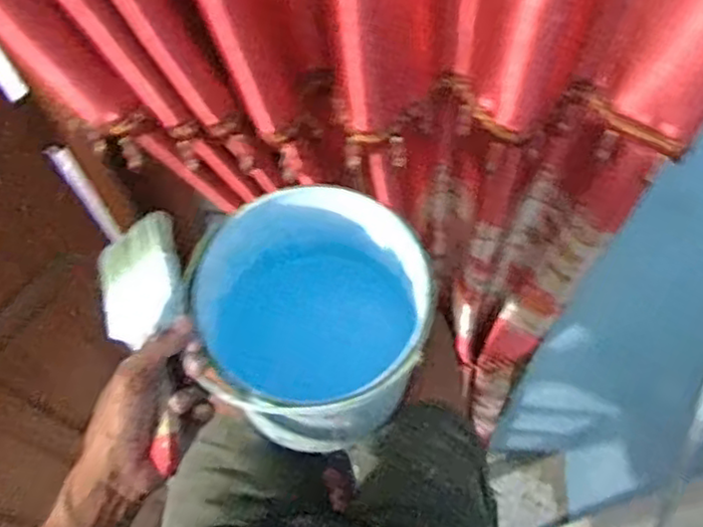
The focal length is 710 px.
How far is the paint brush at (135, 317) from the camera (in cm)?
50.5
